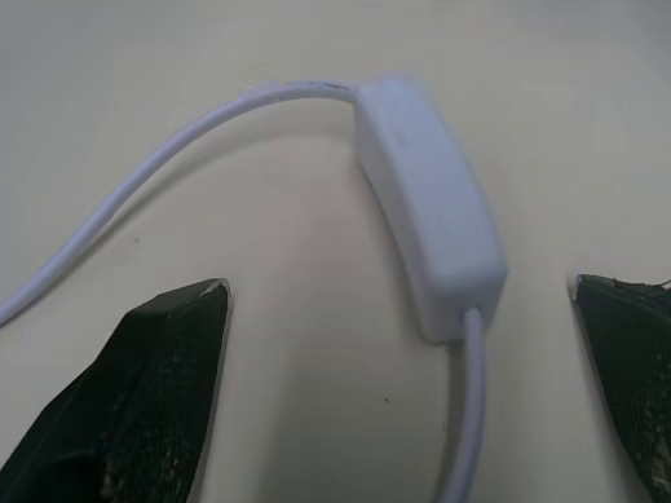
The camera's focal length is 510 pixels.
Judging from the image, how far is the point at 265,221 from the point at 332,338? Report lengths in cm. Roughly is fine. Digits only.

3

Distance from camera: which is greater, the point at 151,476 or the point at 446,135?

point at 446,135

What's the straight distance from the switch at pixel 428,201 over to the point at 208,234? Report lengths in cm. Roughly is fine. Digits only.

6

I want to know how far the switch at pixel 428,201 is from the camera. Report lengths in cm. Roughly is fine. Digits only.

9

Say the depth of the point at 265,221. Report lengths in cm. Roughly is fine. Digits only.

12

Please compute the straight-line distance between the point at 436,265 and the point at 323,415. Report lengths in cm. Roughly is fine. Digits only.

4

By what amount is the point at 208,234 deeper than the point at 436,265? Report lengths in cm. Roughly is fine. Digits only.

4

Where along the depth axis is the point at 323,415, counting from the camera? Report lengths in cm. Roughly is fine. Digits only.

10

